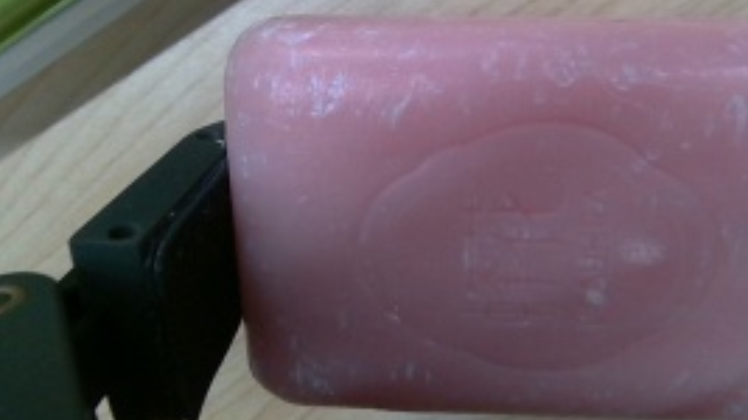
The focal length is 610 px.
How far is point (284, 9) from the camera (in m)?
0.12
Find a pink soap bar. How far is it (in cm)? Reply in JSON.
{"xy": [547, 217], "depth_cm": 6.5}
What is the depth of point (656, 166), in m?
0.06
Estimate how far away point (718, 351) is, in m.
0.07
